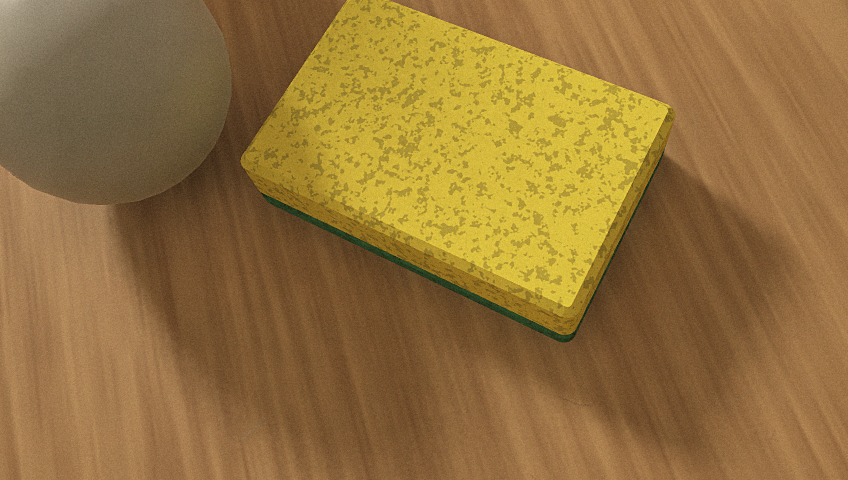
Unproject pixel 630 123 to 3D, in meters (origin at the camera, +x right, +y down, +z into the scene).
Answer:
(0.051, -0.029, 0.201)

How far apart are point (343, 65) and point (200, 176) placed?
0.06 m

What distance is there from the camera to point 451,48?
0.708ft

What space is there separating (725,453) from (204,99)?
5.95 inches

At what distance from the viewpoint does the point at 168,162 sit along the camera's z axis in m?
0.20

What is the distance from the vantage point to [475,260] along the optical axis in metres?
0.19

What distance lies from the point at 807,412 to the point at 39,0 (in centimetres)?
20.0

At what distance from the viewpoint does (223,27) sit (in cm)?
25.8

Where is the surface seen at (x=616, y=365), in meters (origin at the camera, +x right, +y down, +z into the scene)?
(0.048, 0.031, 0.203)

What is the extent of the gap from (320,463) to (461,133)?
8.9 centimetres

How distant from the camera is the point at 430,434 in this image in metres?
0.20

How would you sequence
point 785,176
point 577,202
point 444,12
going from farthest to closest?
point 444,12
point 785,176
point 577,202

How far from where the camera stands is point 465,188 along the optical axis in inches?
7.86

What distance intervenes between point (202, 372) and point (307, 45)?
0.10 metres

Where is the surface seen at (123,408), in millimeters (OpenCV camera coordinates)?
(-78, 44, 214)

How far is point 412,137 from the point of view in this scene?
0.21 meters

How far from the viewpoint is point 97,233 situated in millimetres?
235

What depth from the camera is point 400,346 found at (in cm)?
21.1

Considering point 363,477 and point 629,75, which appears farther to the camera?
point 629,75

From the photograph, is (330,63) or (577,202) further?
(330,63)

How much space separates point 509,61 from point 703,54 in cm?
6.2

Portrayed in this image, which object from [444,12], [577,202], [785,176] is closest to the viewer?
[577,202]
